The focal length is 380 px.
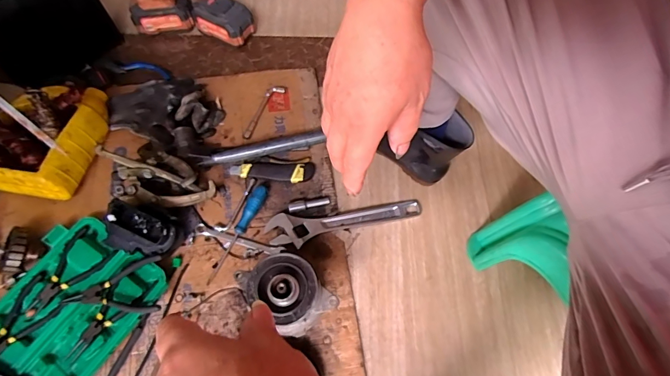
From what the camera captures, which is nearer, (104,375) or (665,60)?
(665,60)

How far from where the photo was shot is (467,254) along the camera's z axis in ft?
2.310

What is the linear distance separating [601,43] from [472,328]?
1.593ft

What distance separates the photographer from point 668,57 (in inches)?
12.84

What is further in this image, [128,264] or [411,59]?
[128,264]

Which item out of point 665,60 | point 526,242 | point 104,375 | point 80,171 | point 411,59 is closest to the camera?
point 411,59

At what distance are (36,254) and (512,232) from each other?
0.806 m

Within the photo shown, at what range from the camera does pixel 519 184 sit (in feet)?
2.485

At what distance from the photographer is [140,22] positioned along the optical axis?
0.881 metres

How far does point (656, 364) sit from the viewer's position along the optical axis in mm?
247

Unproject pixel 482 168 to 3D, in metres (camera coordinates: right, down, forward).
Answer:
(0.303, -0.041, 0.780)

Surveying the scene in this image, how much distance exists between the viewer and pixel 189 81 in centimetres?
84.8

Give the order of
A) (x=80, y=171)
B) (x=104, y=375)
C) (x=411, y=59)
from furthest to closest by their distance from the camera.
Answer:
(x=80, y=171), (x=104, y=375), (x=411, y=59)

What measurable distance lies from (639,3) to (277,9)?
804 millimetres

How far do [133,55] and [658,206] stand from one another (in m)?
0.986

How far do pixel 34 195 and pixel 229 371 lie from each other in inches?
30.22

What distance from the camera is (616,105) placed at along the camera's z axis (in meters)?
0.332

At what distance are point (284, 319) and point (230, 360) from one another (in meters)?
0.353

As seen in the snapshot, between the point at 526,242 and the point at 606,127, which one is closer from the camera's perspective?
the point at 606,127

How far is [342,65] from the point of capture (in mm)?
280

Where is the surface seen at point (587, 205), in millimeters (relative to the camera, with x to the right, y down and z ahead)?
(229, 16, 345)

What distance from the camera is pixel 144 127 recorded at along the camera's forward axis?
0.786 meters

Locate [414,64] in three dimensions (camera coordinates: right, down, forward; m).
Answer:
(0.055, -0.085, 0.262)
